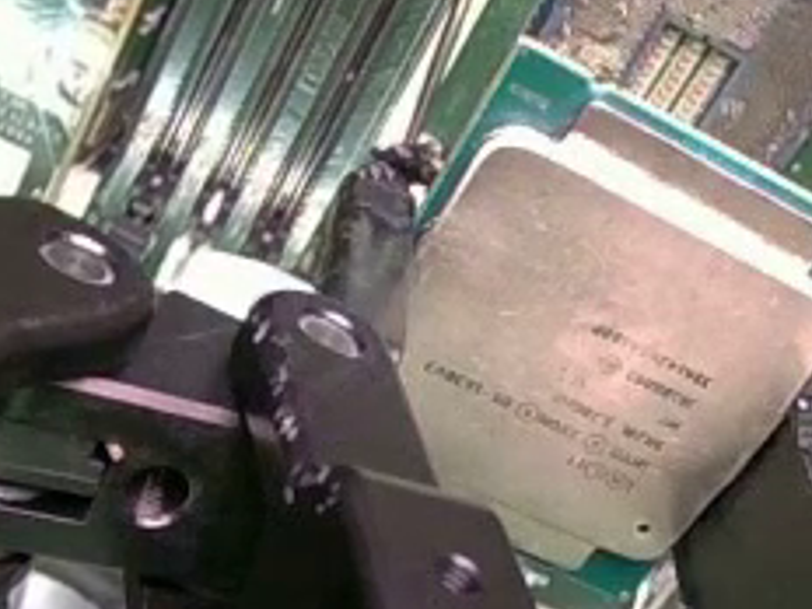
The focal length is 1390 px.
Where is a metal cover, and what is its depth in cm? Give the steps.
Position in the image: (610, 337)
Opposite edges: (416, 251), (755, 448)
Apparent size = √((755 − 416)² + (448 − 251)²) = 392 px
Actual size ≈ 4.2 cm
Distance = focal length × actual size / apparent size = 1390 × 4.2 / 392 = 14.9 cm
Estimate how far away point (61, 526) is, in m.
0.108
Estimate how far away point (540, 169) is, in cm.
13.2
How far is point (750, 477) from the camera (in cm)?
15.1
